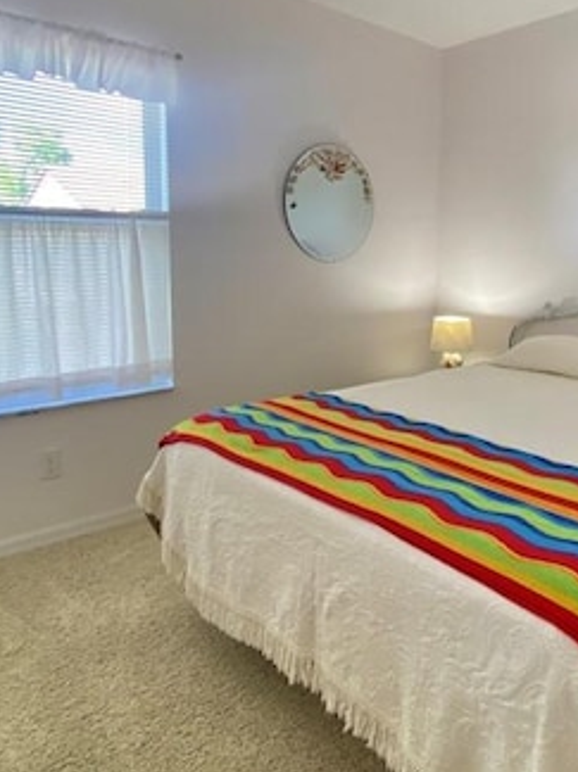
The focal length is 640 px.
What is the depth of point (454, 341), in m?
3.725
